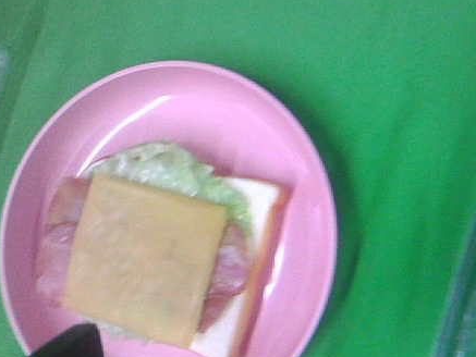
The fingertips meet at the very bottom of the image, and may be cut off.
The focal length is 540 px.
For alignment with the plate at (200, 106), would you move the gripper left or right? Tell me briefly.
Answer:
Left, no doubt.
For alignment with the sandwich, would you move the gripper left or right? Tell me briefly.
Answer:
Left, no doubt.
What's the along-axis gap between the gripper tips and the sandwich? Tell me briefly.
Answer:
Looks like 185 millimetres.
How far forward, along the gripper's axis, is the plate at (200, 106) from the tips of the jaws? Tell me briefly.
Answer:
244 millimetres.
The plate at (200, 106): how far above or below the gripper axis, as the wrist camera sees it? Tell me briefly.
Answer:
That's 12 millimetres up, gripper frame.
